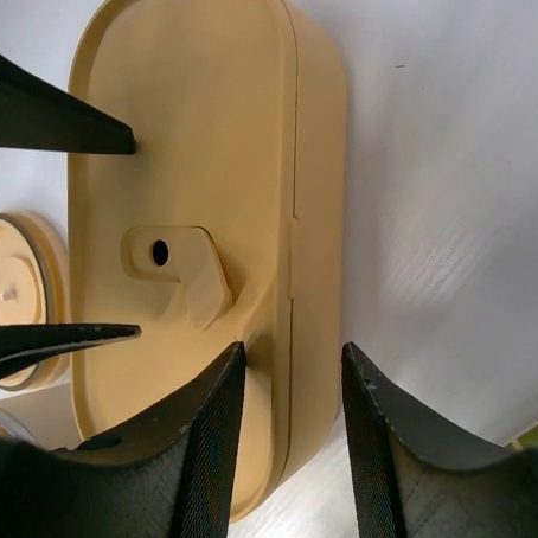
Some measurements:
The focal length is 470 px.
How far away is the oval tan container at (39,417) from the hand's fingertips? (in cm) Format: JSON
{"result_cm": 14.5}
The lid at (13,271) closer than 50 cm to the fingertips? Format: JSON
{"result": true}
